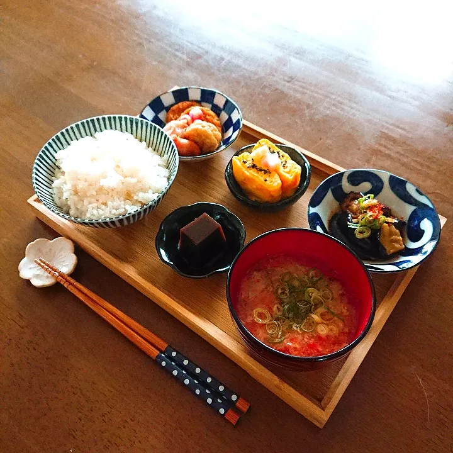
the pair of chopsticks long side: 20.3 cm.
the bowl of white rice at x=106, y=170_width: 12.9 cm.
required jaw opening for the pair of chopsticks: 1.6 cm.
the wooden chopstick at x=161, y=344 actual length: 20.1 cm.
